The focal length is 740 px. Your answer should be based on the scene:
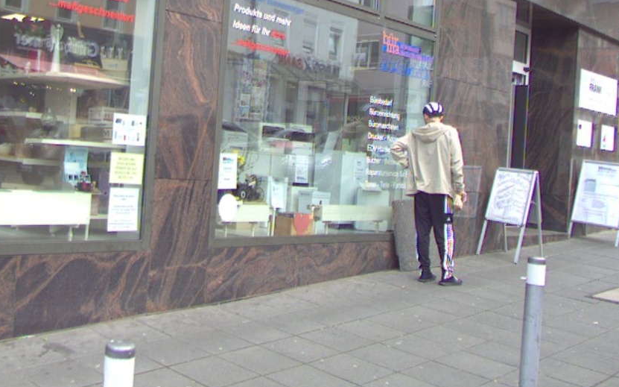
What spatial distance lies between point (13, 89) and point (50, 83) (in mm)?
712

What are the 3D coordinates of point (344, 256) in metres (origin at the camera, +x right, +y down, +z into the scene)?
(0.29, 0.55, 7.18)

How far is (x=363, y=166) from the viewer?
28.2 feet

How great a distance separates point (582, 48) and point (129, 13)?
8.14 m

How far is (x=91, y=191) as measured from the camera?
16.5 ft

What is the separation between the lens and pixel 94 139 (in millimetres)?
5525

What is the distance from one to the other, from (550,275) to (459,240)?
1024mm

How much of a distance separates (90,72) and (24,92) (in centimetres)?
113

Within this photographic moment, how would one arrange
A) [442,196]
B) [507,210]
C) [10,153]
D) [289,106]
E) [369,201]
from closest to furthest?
1. [10,153]
2. [442,196]
3. [369,201]
4. [507,210]
5. [289,106]

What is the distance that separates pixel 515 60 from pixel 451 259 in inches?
189

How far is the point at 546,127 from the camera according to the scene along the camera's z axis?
38.3 feet

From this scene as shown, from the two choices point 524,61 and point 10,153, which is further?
point 524,61

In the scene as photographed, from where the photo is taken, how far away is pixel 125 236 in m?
5.16

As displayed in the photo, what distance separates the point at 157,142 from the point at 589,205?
787 centimetres

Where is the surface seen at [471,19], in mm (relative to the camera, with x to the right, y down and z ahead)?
(1774, -1910, 8821)

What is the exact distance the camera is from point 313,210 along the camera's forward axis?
23.3 ft

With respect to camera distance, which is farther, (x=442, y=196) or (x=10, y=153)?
(x=442, y=196)

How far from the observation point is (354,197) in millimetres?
8457

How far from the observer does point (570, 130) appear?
1155 cm

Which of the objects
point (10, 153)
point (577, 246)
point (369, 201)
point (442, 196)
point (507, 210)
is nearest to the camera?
point (10, 153)

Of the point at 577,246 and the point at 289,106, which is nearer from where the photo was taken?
the point at 577,246

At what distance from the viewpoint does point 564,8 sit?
34.8 feet

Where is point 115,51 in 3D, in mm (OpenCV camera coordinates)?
(-1590, -1128, 5889)
